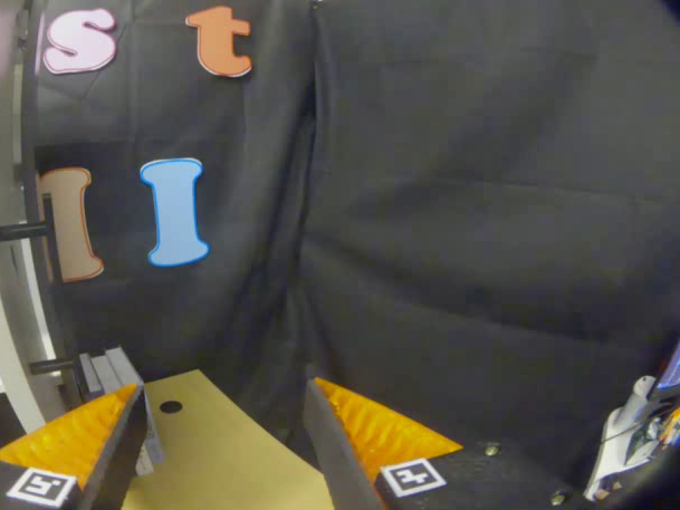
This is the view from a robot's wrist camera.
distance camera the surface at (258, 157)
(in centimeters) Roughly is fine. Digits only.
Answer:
104
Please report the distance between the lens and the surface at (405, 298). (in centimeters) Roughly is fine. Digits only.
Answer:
94
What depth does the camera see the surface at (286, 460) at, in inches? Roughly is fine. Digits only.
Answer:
29
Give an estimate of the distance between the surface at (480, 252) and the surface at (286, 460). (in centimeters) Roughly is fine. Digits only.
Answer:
69
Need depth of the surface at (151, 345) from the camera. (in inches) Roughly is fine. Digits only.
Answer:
38
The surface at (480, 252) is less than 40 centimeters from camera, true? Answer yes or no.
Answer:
No.
